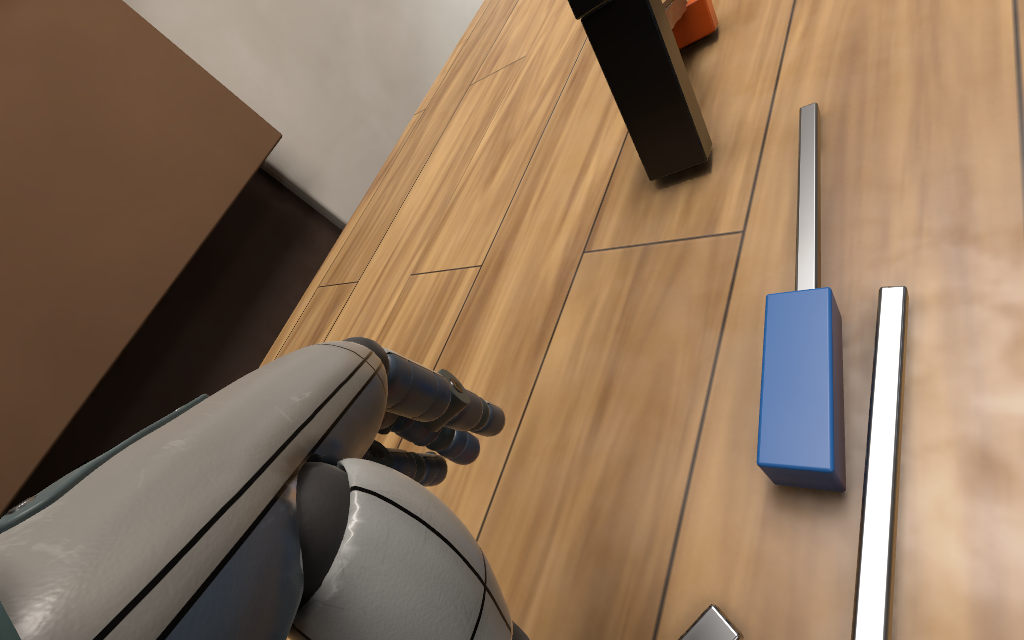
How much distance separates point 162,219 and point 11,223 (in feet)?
1.07

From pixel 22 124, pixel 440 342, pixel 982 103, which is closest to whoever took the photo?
pixel 982 103

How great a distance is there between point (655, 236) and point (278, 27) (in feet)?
6.96

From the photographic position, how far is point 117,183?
4.629ft

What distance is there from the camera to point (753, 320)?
0.31 metres

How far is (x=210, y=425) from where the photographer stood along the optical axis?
73 mm

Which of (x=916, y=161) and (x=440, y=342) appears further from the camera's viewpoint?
(x=440, y=342)

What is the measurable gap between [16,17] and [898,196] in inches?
76.71

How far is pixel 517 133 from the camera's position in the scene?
0.67 metres

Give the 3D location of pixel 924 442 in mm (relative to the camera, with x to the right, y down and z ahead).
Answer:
(191, 57, 224)

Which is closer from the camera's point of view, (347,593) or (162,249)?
(347,593)

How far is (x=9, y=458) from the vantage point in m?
1.25

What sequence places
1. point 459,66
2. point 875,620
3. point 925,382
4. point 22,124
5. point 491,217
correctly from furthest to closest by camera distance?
point 22,124
point 459,66
point 491,217
point 925,382
point 875,620

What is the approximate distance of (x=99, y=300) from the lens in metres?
1.38

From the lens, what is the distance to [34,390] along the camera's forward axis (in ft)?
4.21

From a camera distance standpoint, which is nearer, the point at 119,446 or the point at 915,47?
the point at 119,446

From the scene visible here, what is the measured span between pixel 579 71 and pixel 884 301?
0.52m

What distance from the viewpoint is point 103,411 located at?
1.57m

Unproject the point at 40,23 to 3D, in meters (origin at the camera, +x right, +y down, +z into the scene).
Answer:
(-1.264, -0.795, 1.299)

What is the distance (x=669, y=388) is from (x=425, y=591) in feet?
0.89

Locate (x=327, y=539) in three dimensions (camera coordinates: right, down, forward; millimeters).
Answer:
(-27, 33, 72)

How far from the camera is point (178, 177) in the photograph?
1.52 meters

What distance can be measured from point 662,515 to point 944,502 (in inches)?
4.99
